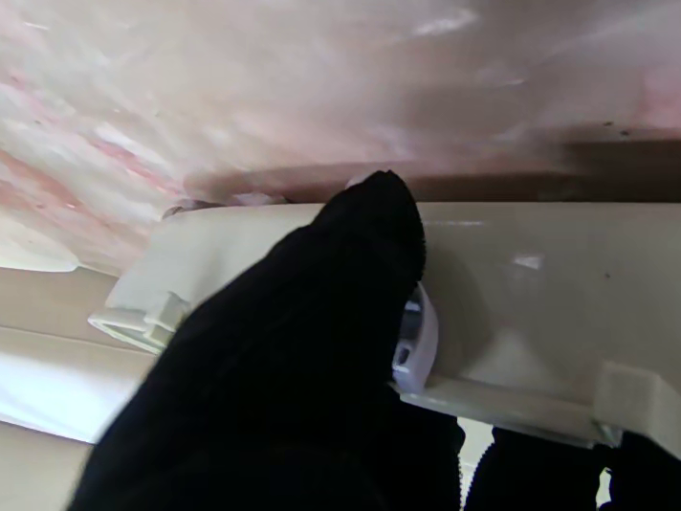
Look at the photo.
The picture puts the spot at 650,321 at a depth of 4 in.
Relative to the camera, the spot at 114,58 sits at a depth of 6 in.
Looking through the camera, the spot at 498,174 is about 6 in away.
In the real scene, the spot at 114,58 and the spot at 498,174 are separated by 5 in, point to point.
The scene depth at the spot at 569,349 is 4 in.
